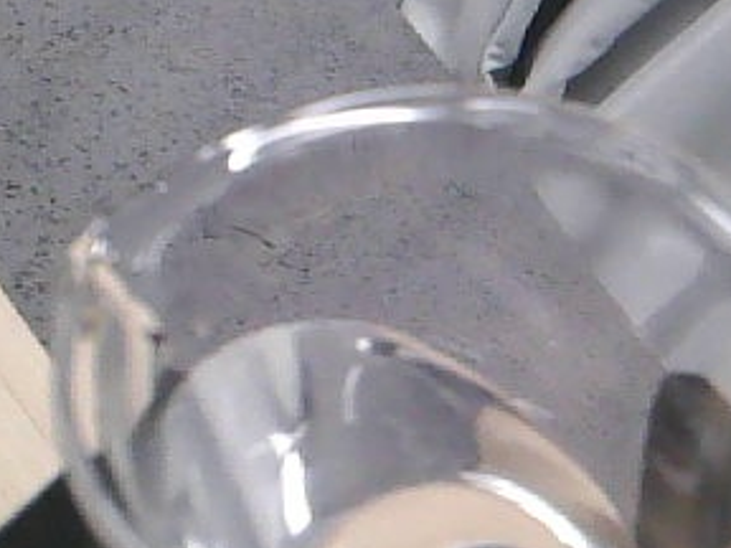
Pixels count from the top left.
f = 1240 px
- I'm wondering how far the surface at (171, 376) is from the surface at (280, 460). In m, please.
= 0.014
- Can you tell how far the surface at (290, 493) is from the camera in m?
= 0.110
- How far from the camera would you say the surface at (280, 460) is in m?
= 0.111
- Please tell me the depth of the surface at (684, 488) as seen from the camera. In m, please.
= 0.106
- distance camera the surface at (171, 376)
In m, please.
= 0.103
- How far from the camera would you say the surface at (349, 46) is in m?
= 0.594
- Does the surface at (574, 153) fall at a range of less than 0.18 meters from the camera? Write 1 for yes and 0 for no.
= 1
- How far back from the lens is the surface at (247, 145) in m?
= 0.096
